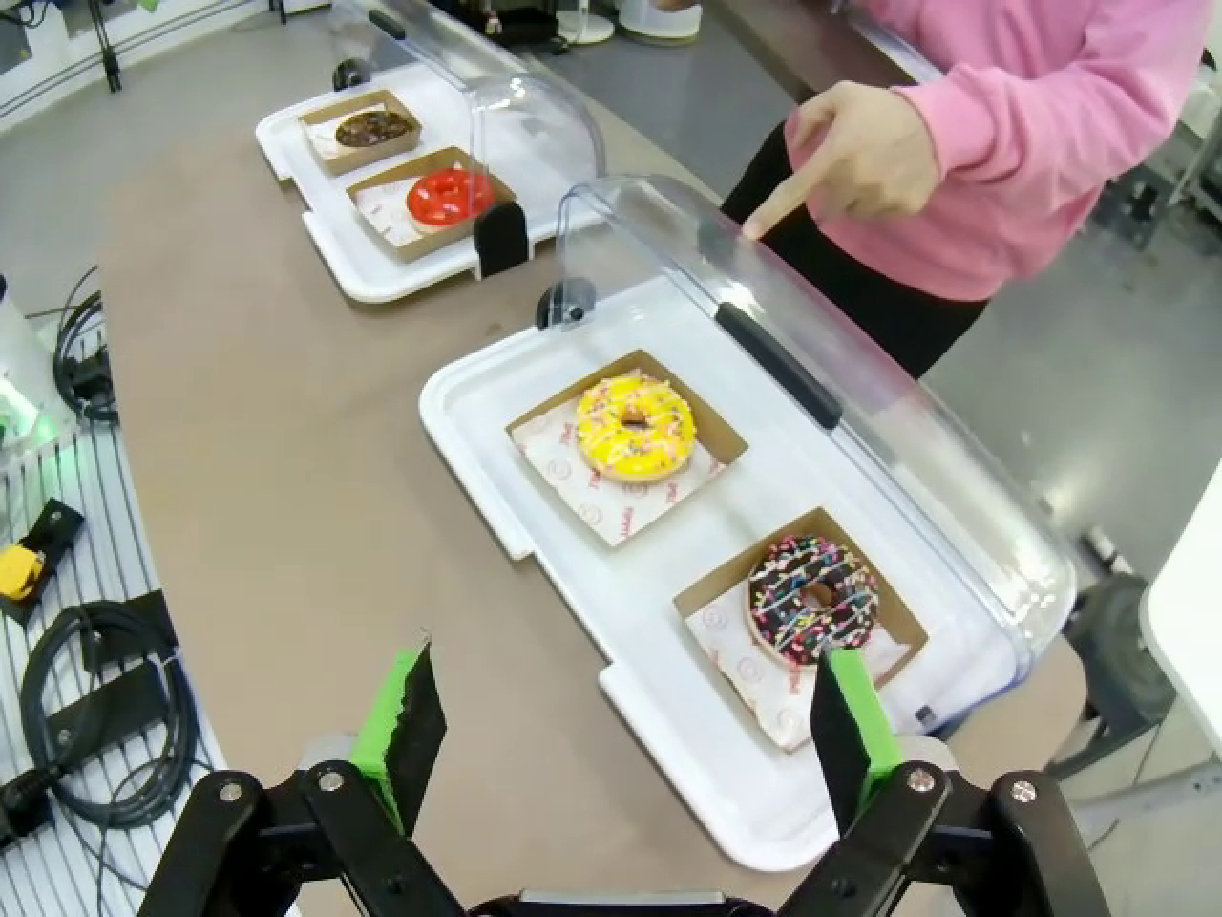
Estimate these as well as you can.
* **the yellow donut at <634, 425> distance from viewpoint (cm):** 54.9
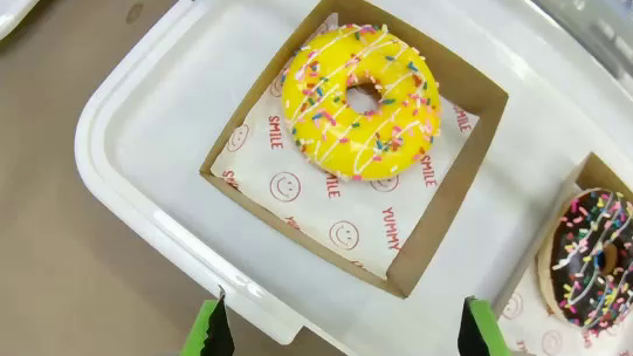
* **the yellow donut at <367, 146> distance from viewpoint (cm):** 22.1
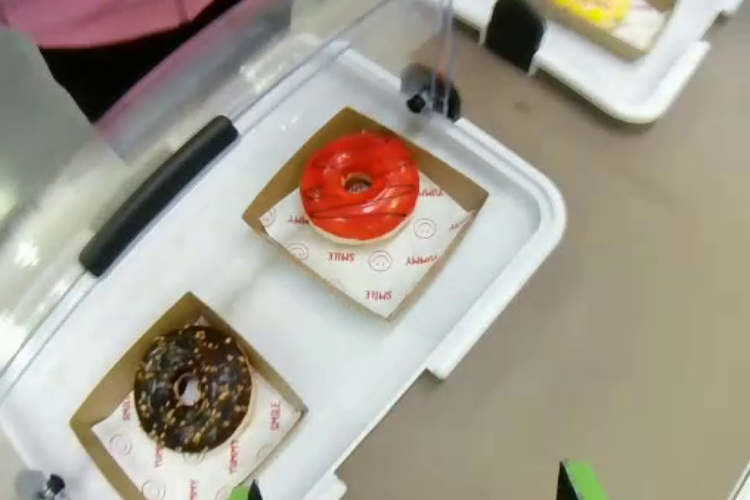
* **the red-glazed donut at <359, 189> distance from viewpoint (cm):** 41.2
